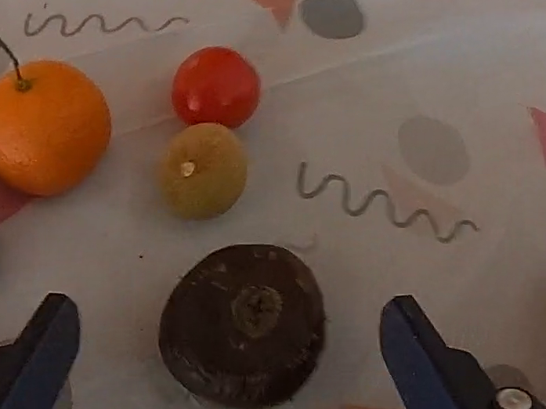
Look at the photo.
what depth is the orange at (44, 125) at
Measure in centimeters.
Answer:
12.4 centimeters
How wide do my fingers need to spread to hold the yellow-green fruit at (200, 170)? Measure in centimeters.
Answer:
2.6 centimeters
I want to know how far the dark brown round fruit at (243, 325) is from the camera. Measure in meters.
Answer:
0.112 meters
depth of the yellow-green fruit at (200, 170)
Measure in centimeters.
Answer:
13.5 centimeters
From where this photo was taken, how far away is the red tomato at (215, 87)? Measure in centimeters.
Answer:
14.9 centimeters
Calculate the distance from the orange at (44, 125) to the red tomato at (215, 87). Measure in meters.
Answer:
0.054 meters
